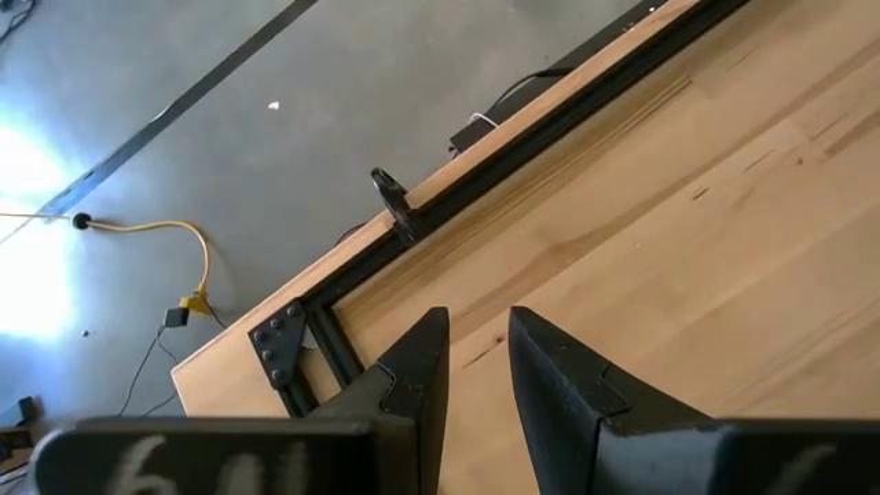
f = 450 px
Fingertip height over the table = 27.2 centimetres
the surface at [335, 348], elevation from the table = 1.7 centimetres
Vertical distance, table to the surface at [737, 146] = 0.0 centimetres
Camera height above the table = 38.2 centimetres
